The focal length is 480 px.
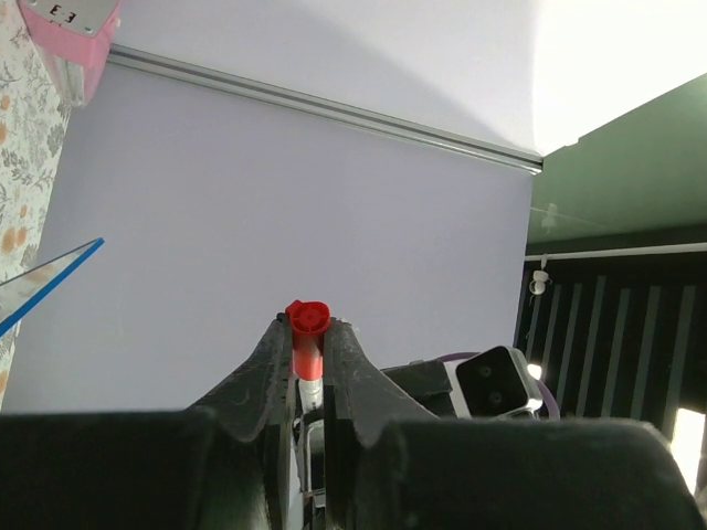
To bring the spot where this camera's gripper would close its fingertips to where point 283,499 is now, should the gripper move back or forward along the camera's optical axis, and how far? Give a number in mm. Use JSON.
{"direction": "back", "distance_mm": 81}

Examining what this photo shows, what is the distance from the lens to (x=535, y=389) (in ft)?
1.003

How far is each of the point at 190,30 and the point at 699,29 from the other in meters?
0.725

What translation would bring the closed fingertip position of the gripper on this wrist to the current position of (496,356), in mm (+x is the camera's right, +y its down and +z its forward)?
(105, 39, 167)

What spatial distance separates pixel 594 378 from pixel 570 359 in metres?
0.190

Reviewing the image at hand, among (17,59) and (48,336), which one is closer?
(17,59)

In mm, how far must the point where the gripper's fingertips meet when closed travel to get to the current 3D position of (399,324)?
864

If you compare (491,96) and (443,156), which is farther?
(443,156)

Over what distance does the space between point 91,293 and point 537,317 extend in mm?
2586

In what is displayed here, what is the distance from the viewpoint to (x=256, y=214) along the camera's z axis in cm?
93.0

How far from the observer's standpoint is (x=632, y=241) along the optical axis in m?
2.380

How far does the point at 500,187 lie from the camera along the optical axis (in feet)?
3.473

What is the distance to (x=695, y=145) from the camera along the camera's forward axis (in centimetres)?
160.3

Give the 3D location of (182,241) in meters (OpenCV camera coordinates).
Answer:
(-0.328, -0.045, 0.891)

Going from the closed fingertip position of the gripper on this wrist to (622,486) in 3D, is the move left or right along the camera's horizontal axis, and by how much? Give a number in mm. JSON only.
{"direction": "right", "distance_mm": 31}

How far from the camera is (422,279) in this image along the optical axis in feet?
3.328

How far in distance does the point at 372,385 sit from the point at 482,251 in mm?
996

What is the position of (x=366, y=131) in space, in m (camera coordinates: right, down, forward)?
(0.024, -0.274, 0.987)

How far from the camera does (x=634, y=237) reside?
2.382 metres

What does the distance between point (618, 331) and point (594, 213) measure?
571mm

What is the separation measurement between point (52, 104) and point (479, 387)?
0.753 metres

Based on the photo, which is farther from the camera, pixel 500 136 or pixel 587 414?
pixel 587 414

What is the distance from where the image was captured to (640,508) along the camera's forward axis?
33mm

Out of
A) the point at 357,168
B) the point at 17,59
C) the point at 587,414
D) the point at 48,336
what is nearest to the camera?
the point at 17,59

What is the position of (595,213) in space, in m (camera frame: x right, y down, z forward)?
(1.131, -0.240, 2.299)

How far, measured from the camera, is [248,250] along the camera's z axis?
0.925 metres

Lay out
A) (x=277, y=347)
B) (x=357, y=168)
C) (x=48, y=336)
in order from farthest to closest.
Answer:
(x=357, y=168)
(x=48, y=336)
(x=277, y=347)
